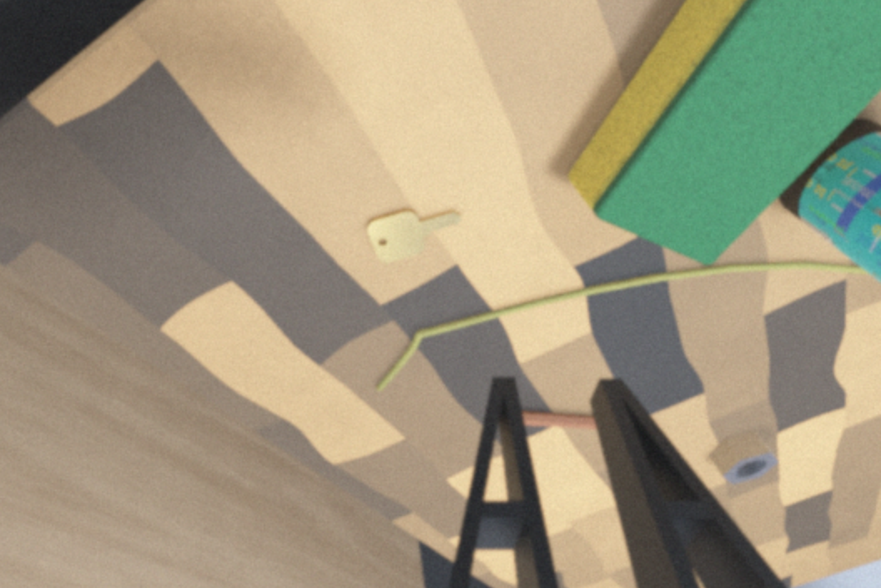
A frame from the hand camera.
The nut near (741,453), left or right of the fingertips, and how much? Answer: 21.5 cm to the right.
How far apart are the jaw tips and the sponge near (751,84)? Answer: Approx. 14.4 cm.
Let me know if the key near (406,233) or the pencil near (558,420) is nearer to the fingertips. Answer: The key.
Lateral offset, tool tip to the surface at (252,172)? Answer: 9.3 cm to the left.
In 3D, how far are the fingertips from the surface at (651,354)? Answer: Approx. 24.3 cm.
